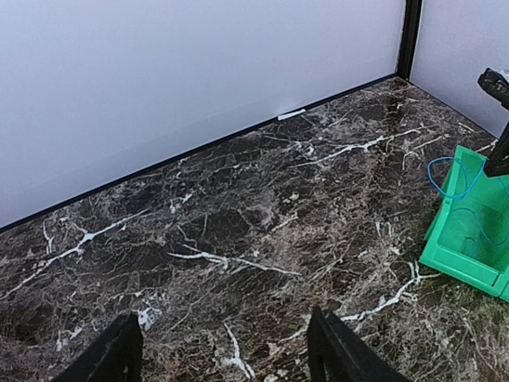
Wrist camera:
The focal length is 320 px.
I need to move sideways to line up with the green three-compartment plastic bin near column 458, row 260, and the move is 275 millimetres to the right.
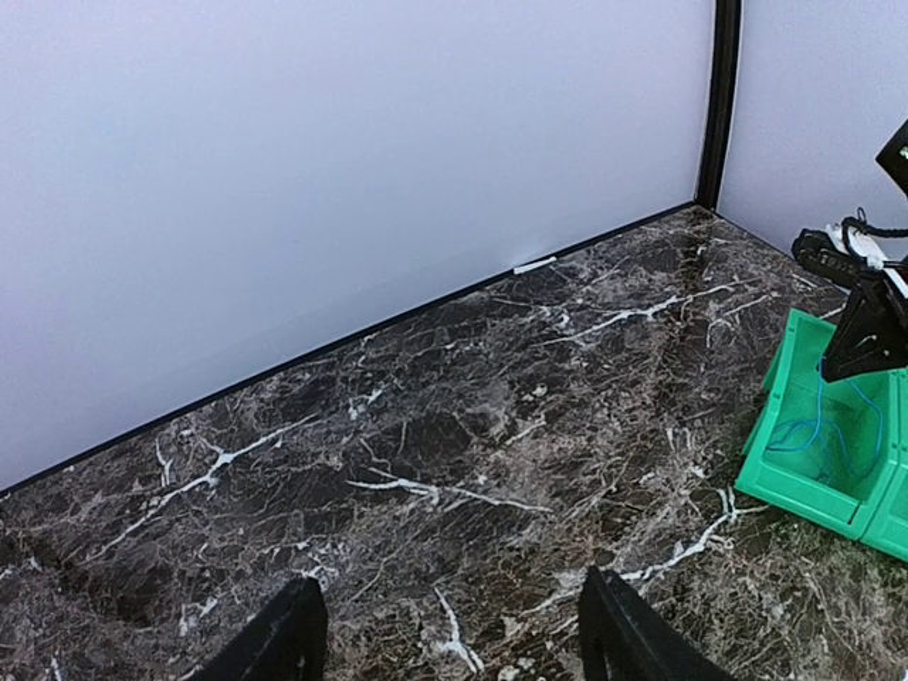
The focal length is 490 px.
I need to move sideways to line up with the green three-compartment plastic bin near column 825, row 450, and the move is 348 millimetres to the right.
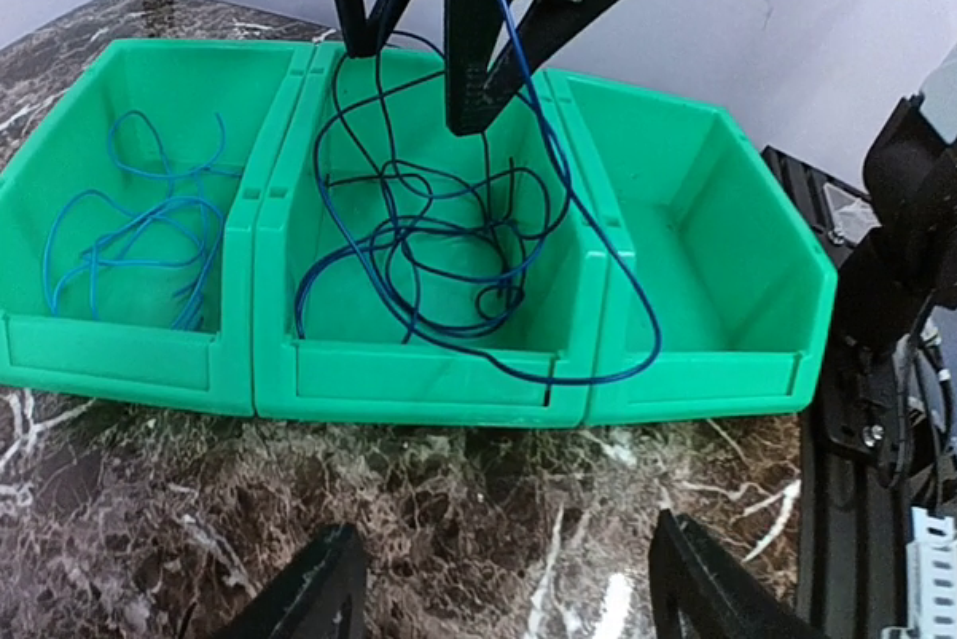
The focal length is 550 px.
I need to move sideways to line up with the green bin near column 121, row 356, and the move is 136 millimetres to the left.
